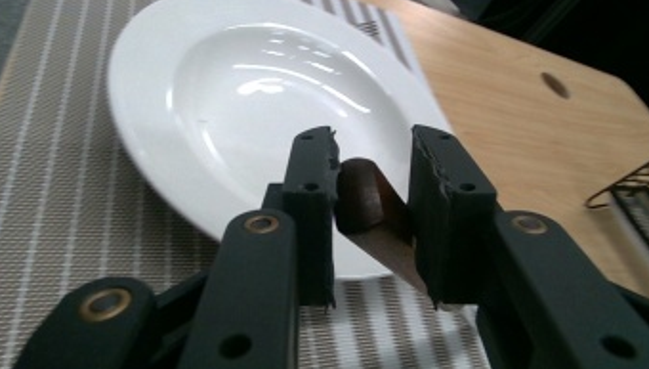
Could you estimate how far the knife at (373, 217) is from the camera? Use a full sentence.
The estimated depth of the knife at (373, 217) from the camera is 9.5 cm.

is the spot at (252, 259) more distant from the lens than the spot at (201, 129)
no

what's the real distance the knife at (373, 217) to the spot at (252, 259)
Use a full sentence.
The distance separating the knife at (373, 217) and the spot at (252, 259) is roughly 3.7 cm.

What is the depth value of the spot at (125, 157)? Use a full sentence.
Relative to the camera, the spot at (125, 157) sits at a depth of 21.0 cm.

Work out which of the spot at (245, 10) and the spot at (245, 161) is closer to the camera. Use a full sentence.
Of the spot at (245, 10) and the spot at (245, 161), the camera is closer to the spot at (245, 161).

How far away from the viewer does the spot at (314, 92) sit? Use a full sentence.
From the lens, the spot at (314, 92) is about 28.8 cm away.

